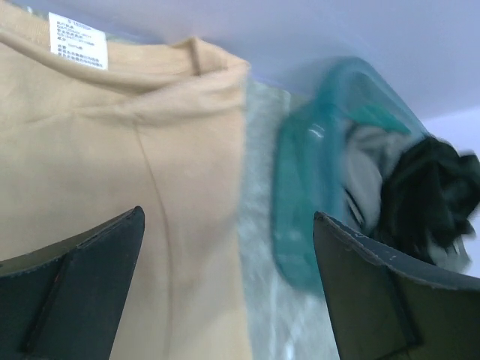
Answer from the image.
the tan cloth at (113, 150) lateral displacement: 0.076 metres left.
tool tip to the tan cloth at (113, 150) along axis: 0.054 metres.
